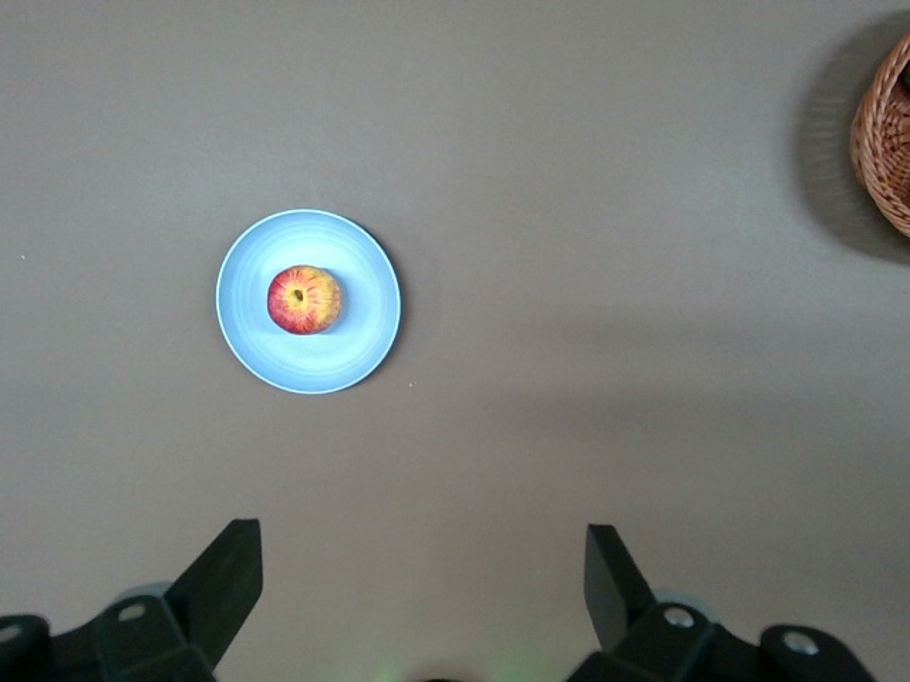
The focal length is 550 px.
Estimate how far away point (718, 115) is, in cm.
58.0
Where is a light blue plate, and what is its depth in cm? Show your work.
Pixel: (327, 361)
Edges: (216, 301), (400, 301)
Size in pixels = 400 - 216 = 184 px
True size ~ 20.0 cm
Distance = focal length * true size / size in pixels = 550 * 20.0 / 184 = 59.8 cm
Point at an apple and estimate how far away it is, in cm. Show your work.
Pixel: (304, 294)
Edges: (268, 299), (340, 299)
Size in pixels = 340 - 268 = 72 px
True size ~ 7.2 cm
Distance = focal length * true size / size in pixels = 550 * 7.2 / 72 = 55.0 cm
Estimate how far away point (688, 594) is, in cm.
67.0
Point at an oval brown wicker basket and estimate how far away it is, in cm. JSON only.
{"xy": [879, 135], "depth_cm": 52.4}
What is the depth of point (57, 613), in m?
0.68
